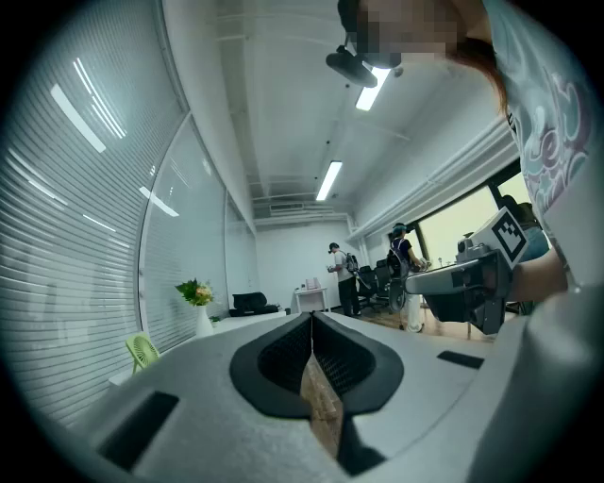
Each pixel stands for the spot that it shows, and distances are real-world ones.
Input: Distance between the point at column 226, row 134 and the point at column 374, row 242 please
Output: 405.7 centimeters.
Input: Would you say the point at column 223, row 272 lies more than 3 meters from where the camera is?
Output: No.
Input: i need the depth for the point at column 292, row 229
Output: 412.8 centimeters.
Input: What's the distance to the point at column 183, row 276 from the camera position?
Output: 72.0 centimeters.
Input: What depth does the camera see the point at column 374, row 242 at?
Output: 381.0 centimeters.
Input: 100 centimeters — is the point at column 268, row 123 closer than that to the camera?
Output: No.
